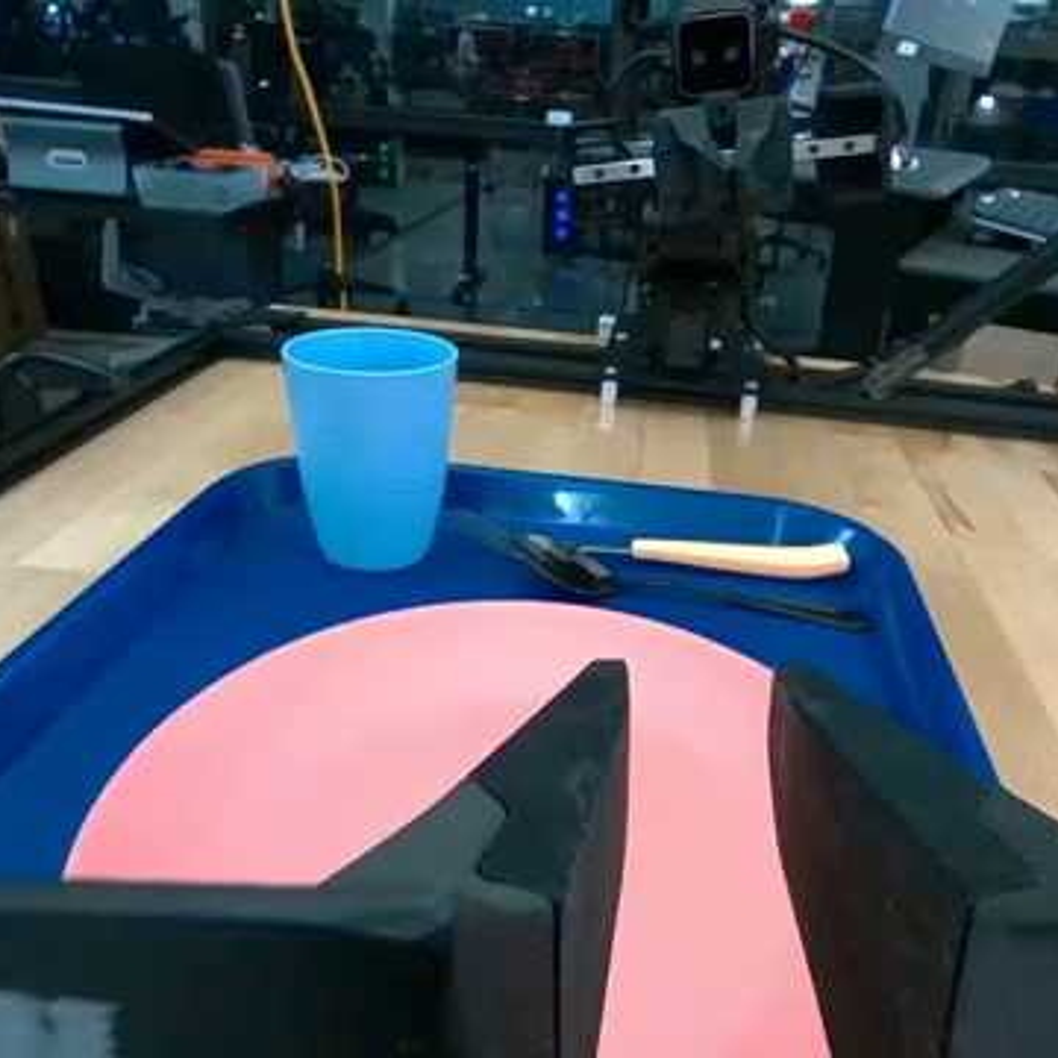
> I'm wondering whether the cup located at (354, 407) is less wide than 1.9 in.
no
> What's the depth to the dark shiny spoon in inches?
~18 in
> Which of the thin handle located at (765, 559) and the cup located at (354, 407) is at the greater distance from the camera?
the thin handle
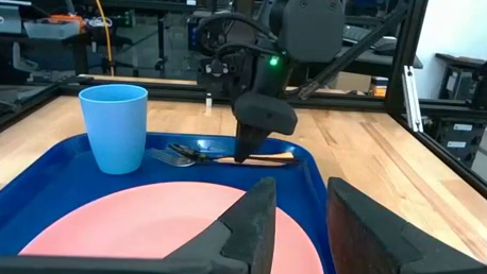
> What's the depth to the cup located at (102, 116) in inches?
~16 in
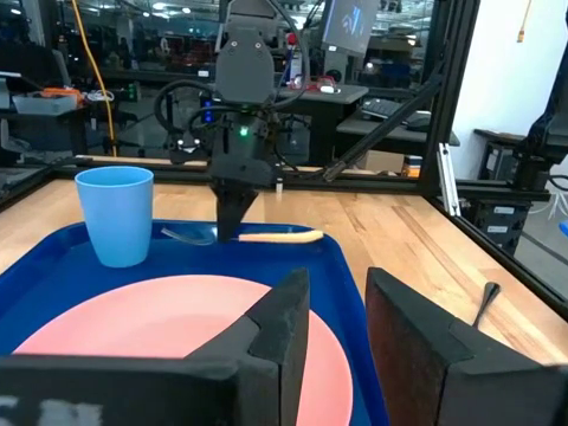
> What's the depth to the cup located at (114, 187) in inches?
~16 in
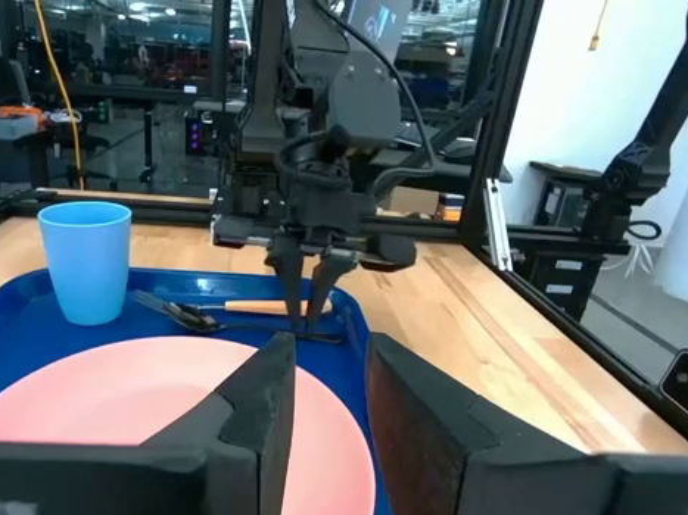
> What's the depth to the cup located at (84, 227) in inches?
~16 in
